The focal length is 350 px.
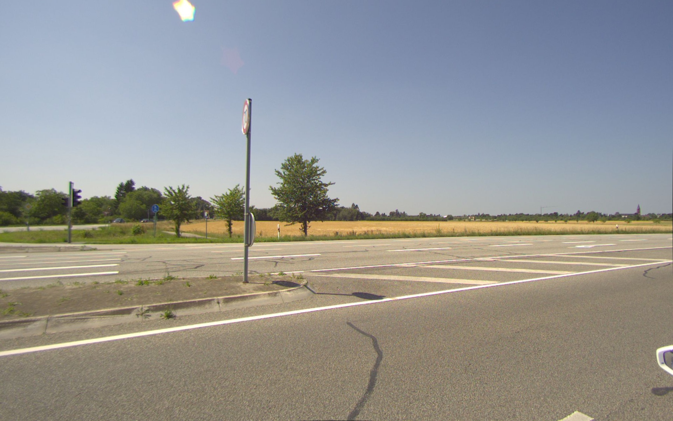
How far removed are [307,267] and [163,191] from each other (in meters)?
34.5

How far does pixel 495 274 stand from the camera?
8.20 meters

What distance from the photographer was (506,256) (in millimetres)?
11256

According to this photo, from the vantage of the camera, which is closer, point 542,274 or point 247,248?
point 542,274

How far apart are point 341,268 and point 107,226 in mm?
50788

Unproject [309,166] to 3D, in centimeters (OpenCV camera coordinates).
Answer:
(-271, -408, 3145)

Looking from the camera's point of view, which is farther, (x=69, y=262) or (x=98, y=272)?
(x=69, y=262)

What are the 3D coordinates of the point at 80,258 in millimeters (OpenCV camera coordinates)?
(-7253, 1227, 9673)

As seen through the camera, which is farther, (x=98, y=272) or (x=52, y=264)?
(x=52, y=264)

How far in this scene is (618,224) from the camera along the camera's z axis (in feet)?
130

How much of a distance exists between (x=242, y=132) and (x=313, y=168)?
84.5 ft

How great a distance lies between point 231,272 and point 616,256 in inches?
501

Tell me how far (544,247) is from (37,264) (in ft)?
56.6

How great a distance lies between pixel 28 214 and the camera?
7740cm

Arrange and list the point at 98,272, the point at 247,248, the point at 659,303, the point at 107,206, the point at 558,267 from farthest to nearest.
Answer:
the point at 107,206 > the point at 247,248 > the point at 558,267 > the point at 98,272 > the point at 659,303

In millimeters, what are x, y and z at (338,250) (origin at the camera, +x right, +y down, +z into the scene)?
(-40, 1283, 12217)

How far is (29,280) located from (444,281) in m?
8.20

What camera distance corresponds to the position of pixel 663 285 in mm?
7300

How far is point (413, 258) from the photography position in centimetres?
1033

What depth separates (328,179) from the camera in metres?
32.4

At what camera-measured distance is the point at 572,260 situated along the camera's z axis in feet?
35.6

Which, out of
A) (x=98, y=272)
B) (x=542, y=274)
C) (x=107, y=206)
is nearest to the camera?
(x=98, y=272)

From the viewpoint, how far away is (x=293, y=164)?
100 feet
